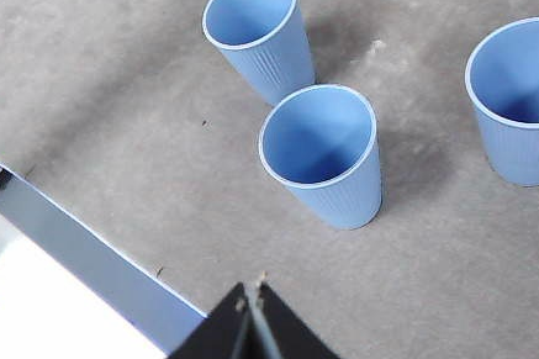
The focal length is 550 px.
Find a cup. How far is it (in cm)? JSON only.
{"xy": [254, 24], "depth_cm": 51.0}
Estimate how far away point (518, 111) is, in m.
0.423
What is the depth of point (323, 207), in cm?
40.8
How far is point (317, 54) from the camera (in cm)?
55.1
